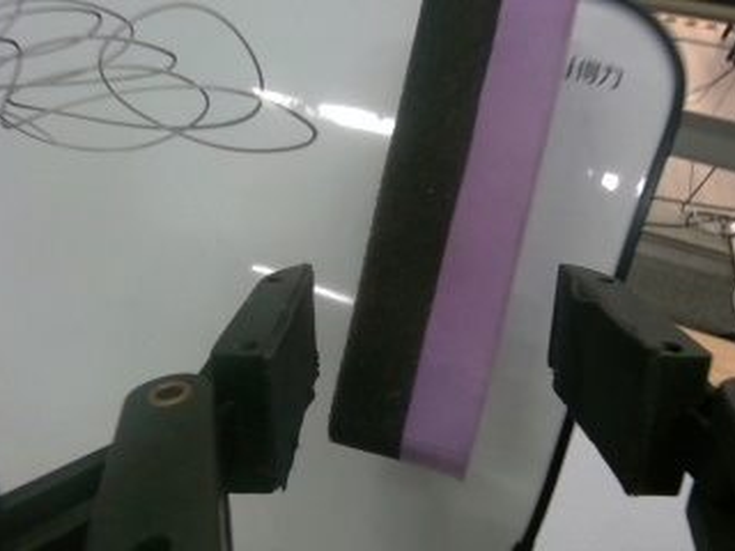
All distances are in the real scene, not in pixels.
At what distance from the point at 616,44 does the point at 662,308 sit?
1.60 meters

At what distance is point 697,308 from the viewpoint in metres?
1.48

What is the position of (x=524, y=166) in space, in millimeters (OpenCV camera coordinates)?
(35, -24, 110)

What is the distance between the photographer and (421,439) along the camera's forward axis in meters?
0.12

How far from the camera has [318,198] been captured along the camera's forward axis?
0.519ft

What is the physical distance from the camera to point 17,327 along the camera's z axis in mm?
193

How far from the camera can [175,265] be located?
0.17m

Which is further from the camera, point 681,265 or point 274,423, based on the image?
point 681,265

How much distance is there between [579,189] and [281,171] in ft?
0.30

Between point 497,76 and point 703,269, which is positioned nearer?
point 497,76

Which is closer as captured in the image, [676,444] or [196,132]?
[676,444]

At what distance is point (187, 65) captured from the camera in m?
0.17

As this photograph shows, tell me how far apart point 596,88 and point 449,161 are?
0.174 ft

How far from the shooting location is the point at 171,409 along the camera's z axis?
0.07 metres

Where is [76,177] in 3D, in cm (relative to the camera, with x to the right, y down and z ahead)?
(-10.5, -3.5, 18.4)

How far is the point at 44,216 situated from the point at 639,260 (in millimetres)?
1801

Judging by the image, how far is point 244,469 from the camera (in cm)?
7.6
